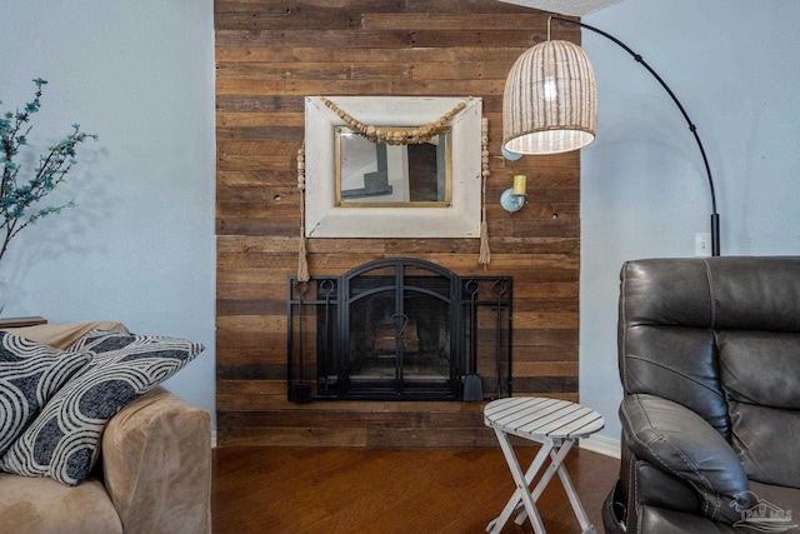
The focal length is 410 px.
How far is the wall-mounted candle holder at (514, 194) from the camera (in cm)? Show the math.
Opposite edges: (526, 175), (503, 209)
True size ≈ 21.8 cm
Apparent size = sqrt((526 - 503)^2 + (209 - 175)^2) = 41 px
Depth = focal length * true size / apparent size = 410 * 21.8 / 41 = 218.0 cm
